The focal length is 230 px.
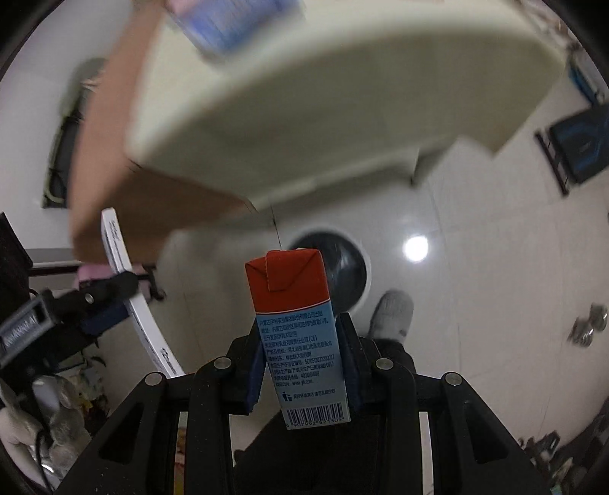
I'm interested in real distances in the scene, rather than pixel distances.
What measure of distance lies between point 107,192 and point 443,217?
843 mm

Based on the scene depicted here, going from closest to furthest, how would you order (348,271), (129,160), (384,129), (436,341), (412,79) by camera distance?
1. (412,79)
2. (129,160)
3. (384,129)
4. (348,271)
5. (436,341)

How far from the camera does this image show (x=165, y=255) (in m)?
1.097

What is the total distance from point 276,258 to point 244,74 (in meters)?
0.131

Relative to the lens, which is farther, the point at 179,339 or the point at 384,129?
the point at 179,339

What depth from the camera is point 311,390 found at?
91 millimetres

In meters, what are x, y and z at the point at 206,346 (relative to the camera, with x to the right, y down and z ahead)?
(-0.466, 0.424, 1.021)

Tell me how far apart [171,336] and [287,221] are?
0.909 m

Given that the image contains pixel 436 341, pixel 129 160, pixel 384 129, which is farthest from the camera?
pixel 436 341

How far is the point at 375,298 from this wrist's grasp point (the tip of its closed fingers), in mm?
686

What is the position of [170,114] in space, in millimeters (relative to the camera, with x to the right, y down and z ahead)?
(-101, -111, 135)

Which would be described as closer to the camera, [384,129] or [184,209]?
[384,129]

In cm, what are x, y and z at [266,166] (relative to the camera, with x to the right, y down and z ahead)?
(-4.2, -10.9, 26.1)

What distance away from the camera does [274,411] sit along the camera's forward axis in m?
0.915

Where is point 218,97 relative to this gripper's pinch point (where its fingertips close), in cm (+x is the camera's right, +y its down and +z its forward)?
(-6.2, -15.4, 0.5)

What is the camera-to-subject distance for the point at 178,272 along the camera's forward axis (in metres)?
1.063

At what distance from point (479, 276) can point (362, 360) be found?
806mm

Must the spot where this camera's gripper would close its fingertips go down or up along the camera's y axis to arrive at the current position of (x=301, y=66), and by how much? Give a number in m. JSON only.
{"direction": "up", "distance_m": 0.169}

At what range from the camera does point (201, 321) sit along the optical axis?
1021mm

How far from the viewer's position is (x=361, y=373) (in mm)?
73

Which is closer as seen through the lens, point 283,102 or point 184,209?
point 283,102

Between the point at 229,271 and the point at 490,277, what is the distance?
1.010 metres

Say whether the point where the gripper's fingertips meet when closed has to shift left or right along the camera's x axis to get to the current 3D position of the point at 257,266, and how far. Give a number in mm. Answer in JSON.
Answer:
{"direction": "left", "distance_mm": 19}

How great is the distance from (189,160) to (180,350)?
3.955 ft

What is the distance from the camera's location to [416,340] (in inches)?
28.22

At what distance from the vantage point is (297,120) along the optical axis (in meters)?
0.187

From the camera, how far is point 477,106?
16.9 centimetres
